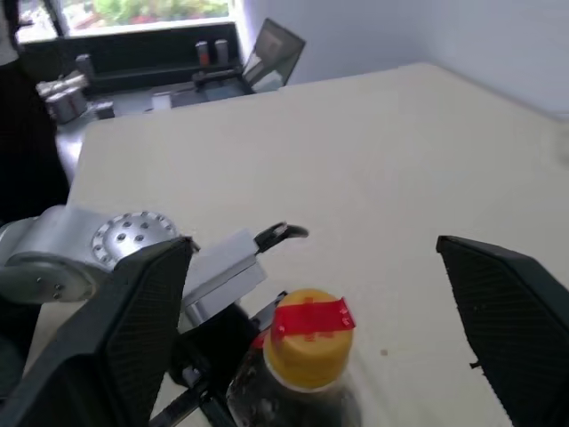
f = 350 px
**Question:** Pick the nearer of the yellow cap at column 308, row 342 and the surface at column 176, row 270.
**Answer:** the surface at column 176, row 270

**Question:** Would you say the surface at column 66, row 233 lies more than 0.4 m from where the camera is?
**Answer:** nope

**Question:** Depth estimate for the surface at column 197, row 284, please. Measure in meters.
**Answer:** 0.156 m

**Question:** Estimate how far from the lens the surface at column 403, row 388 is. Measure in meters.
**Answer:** 0.263 m

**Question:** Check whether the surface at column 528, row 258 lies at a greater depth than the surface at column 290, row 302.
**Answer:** nope

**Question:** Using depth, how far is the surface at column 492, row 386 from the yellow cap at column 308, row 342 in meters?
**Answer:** 0.052 m

